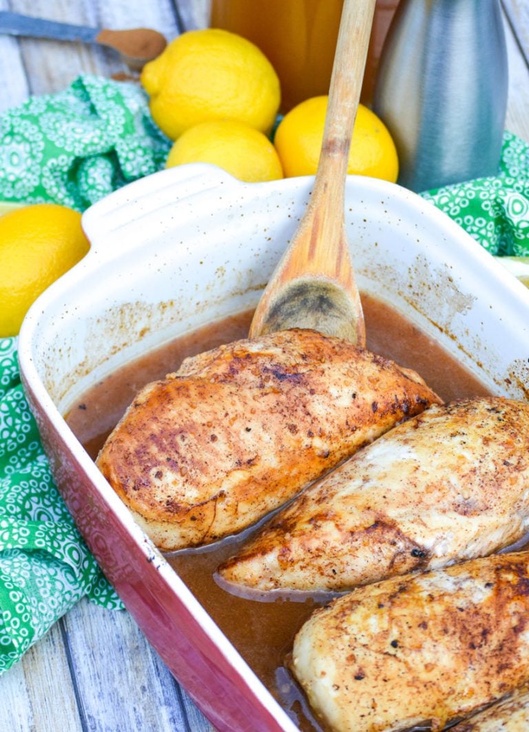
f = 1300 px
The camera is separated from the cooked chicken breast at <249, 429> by 609 millimetres.
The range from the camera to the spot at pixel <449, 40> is 741 millimetres.
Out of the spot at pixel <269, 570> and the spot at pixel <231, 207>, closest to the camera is the spot at pixel <269, 570>.
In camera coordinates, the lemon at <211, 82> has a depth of 779 millimetres.
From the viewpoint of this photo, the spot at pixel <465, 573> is 576 millimetres away.
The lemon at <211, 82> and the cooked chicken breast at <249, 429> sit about 263 millimetres from each other.
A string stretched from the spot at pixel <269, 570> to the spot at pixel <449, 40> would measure 333 millimetres.
